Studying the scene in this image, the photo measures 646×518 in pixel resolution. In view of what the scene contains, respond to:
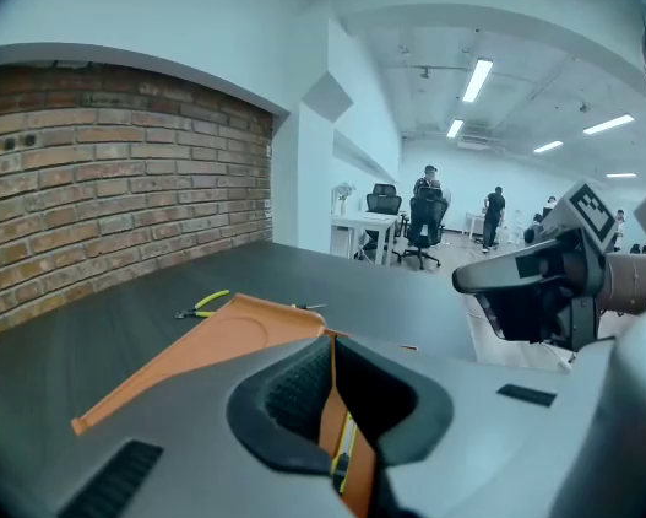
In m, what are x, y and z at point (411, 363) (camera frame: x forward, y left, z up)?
(0.066, -0.036, -0.044)

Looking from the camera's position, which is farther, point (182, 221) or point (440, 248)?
point (440, 248)

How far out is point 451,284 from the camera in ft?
1.521

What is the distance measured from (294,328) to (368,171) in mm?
3004

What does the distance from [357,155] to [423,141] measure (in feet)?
12.486

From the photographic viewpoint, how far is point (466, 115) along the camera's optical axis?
2.886 meters

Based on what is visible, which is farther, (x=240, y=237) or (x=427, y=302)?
(x=240, y=237)

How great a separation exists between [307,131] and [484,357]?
1961 millimetres

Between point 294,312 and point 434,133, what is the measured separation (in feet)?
19.411

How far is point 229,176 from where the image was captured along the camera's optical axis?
2.545 ft

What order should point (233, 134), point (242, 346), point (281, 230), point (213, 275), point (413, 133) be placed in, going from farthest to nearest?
point (413, 133)
point (281, 230)
point (233, 134)
point (213, 275)
point (242, 346)

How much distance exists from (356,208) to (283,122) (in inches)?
68.67

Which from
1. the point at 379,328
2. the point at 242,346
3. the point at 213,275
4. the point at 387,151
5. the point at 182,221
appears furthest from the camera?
the point at 387,151

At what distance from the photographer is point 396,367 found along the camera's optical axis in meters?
0.066

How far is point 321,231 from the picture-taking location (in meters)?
1.286

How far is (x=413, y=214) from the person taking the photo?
231.5cm

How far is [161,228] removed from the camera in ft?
1.836

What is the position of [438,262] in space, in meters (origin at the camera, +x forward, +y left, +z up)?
(2.583, -1.785, -0.066)

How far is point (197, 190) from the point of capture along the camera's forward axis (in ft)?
2.161

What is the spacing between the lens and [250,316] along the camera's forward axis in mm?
230

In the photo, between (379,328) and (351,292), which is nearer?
(379,328)

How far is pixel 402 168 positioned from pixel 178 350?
579.9cm

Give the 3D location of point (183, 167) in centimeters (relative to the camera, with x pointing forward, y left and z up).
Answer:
(57.5, 55.0, 34.8)
